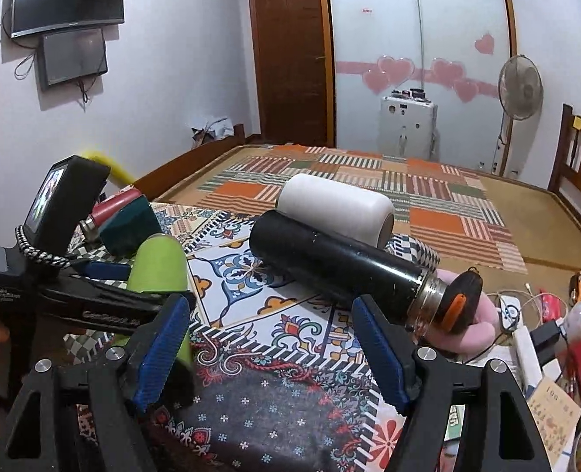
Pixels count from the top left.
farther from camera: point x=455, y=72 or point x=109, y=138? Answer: Point x=455, y=72.
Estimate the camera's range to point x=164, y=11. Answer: 4.1 ft.
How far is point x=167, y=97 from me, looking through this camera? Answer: 5.2 ft.
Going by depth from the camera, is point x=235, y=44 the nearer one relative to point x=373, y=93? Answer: Nope.
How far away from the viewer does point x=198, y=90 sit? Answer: 6.2 ft.
